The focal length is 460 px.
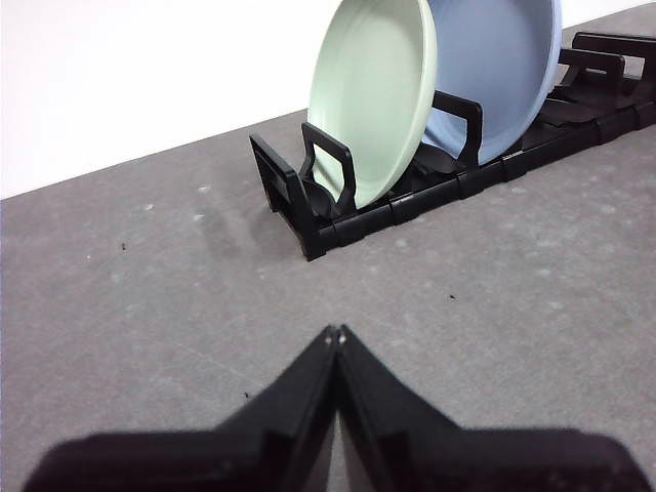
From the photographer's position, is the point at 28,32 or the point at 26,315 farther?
the point at 28,32

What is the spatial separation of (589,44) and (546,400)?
1.447 feet

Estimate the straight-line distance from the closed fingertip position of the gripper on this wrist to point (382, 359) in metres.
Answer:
0.155

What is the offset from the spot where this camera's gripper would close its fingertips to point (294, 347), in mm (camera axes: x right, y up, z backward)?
(-27, -39, -167)

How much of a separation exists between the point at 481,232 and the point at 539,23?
0.574ft

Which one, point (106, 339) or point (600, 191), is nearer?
point (106, 339)

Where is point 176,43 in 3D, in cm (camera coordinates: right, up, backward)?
(-22.0, 28.1, -64.8)

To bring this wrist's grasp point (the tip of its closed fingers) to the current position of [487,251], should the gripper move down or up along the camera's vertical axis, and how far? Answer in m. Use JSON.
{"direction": "up", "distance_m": 0.023}

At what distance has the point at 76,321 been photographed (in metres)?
0.368

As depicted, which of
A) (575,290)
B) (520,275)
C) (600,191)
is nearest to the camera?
(575,290)

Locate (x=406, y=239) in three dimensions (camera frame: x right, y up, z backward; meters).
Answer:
(0.058, 0.006, -0.382)

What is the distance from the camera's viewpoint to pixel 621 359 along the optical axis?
0.811 ft

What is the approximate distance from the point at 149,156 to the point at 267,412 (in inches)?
26.65

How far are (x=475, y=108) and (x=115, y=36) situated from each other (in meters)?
0.490

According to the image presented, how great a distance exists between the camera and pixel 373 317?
1.021ft

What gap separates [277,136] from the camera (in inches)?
25.93

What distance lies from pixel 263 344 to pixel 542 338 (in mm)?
172

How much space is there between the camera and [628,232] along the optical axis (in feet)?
1.098

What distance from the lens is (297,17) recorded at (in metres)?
0.696

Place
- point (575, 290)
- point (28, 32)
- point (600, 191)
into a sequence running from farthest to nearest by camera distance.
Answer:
point (28, 32)
point (600, 191)
point (575, 290)

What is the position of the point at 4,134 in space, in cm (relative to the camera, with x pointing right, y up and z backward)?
(-43.6, 14.7, -61.3)

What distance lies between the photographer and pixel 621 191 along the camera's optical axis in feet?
1.250

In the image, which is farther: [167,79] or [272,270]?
[167,79]

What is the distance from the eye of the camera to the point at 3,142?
616 millimetres

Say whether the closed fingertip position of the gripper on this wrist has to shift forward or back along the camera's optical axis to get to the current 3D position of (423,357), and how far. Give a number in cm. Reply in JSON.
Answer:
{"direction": "forward", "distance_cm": 14.2}

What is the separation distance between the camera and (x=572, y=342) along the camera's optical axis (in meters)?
0.262

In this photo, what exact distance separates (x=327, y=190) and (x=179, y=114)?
14.72 inches
